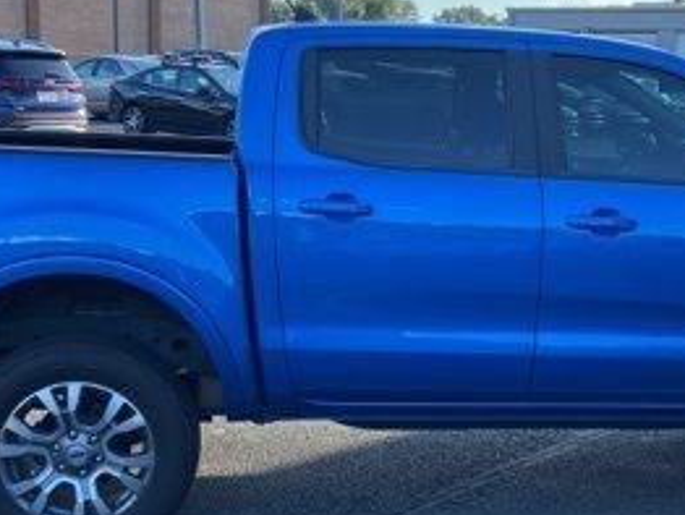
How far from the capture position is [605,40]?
4688 mm

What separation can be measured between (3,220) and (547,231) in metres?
1.87

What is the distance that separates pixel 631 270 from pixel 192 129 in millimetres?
21624

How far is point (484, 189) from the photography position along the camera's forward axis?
4510 mm

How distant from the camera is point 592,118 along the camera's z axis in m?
4.62

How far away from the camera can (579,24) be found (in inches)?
1902

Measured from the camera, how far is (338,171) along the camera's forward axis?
4517mm

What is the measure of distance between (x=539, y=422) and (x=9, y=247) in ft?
6.56

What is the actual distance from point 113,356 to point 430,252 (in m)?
1.16

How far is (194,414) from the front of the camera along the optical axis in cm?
461

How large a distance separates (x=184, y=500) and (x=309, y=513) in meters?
0.56

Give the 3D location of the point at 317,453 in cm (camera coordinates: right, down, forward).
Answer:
(-11, 90, 582)

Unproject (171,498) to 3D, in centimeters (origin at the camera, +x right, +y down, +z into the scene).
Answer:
(-60, 85, 453)

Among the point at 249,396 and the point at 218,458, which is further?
the point at 218,458

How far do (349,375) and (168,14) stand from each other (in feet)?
217

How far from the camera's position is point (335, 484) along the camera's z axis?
5.38 meters

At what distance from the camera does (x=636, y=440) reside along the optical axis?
6.01 meters

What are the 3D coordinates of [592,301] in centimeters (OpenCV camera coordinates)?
(90, 16, 453)

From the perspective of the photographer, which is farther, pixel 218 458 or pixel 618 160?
pixel 218 458

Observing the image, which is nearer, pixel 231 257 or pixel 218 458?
pixel 231 257

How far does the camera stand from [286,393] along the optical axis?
4.61m
